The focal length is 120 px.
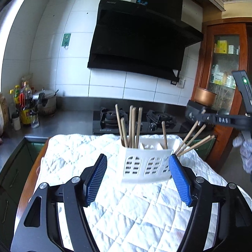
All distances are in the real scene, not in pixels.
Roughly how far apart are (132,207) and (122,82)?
999 millimetres

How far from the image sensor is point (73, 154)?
0.449m

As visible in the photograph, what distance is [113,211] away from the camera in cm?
25.5

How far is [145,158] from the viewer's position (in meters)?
0.314

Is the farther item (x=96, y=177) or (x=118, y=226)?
(x=118, y=226)

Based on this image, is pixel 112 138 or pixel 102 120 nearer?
pixel 112 138

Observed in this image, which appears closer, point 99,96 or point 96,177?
point 96,177

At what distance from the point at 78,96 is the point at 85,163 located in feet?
2.551

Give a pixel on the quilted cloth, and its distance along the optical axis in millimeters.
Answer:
(117,205), 274 millimeters

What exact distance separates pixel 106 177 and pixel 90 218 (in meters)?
0.161

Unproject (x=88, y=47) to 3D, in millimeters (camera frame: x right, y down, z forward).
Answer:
(-339, -676, 844)

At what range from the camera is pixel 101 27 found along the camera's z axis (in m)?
0.711

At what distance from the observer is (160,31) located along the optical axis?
2.484ft

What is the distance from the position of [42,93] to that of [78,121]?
1.235ft

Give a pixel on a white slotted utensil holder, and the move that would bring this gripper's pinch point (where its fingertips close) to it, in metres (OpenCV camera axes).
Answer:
(146, 165), offset (0.044, 0.077, 0.194)

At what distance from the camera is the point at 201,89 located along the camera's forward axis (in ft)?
2.903

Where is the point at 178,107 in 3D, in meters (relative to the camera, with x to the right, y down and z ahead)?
(0.598, -0.211, 1.275)

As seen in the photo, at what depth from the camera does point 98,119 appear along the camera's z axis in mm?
872

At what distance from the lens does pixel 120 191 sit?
323mm
